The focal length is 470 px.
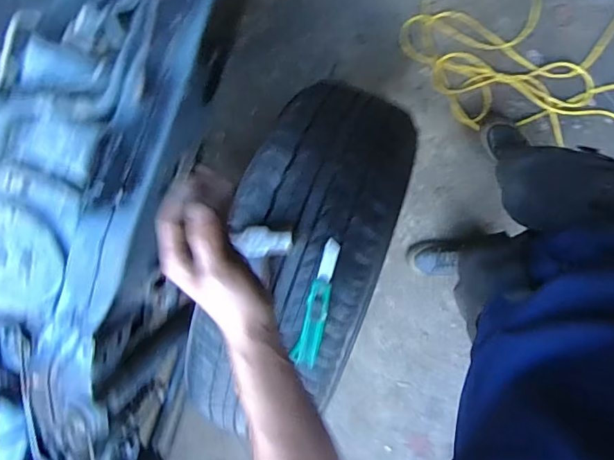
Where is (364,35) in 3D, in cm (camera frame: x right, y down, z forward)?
(17.0, -56.4, 134.8)

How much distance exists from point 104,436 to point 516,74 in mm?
1298

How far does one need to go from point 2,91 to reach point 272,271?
0.481 metres

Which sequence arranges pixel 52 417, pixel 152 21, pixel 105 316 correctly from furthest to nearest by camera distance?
pixel 52 417 > pixel 105 316 > pixel 152 21

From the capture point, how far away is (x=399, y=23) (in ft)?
4.351

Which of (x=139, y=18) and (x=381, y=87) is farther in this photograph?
(x=381, y=87)

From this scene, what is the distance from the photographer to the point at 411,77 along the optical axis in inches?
53.57

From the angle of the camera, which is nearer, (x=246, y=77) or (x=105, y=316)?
(x=105, y=316)

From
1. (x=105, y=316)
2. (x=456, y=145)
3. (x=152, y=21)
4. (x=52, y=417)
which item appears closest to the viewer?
(x=152, y=21)

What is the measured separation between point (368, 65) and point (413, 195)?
409mm

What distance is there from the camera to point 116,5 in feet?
2.306

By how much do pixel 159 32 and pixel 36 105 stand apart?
0.631 ft

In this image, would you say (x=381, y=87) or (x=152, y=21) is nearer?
(x=152, y=21)

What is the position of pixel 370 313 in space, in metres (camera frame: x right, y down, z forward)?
(0.209, 0.270, 1.503)

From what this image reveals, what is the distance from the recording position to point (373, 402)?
1.589m

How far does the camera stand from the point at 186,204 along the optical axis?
0.416 metres

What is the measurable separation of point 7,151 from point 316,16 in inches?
35.98

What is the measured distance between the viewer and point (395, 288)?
1.485 meters

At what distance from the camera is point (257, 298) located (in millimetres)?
425

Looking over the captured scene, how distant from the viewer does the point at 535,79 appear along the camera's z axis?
1.277 metres

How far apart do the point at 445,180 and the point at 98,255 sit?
1.022m

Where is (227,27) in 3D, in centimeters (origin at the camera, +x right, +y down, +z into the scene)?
(-12.0, -31.1, 73.6)

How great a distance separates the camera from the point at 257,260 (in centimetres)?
69.3
